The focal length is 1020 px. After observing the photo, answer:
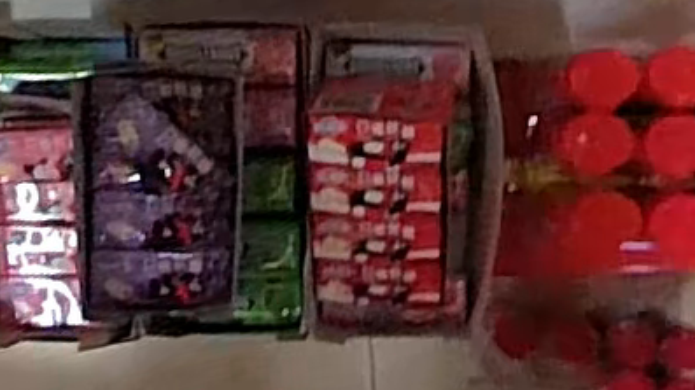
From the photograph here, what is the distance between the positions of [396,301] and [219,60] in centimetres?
15.5

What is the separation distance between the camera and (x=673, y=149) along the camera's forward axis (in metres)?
0.490

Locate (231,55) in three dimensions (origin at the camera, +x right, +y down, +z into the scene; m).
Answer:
(-0.058, -0.070, 0.513)

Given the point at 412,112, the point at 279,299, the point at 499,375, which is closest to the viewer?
the point at 412,112

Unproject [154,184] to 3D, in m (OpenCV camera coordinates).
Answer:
(-0.092, -0.005, 0.490)

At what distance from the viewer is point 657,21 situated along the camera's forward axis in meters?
0.653

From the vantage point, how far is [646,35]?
2.156 ft

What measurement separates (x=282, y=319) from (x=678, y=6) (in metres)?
0.331

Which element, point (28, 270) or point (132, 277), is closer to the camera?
point (132, 277)

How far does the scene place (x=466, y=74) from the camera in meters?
0.559

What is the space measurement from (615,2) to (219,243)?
1.042 feet

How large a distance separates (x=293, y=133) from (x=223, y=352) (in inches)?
13.00

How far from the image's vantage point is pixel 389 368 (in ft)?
2.578

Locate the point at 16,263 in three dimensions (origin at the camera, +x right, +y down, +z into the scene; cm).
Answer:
(-17.4, 3.6, 54.7)

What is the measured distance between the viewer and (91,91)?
1.595 ft

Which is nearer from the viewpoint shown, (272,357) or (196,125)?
(196,125)

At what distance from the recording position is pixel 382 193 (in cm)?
50.3

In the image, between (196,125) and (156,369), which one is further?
(156,369)

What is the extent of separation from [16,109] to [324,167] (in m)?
0.162

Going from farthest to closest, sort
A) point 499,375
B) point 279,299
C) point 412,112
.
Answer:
point 499,375
point 279,299
point 412,112

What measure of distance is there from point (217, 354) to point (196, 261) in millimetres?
317

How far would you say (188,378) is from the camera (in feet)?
2.621

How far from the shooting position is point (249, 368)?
80.3 centimetres
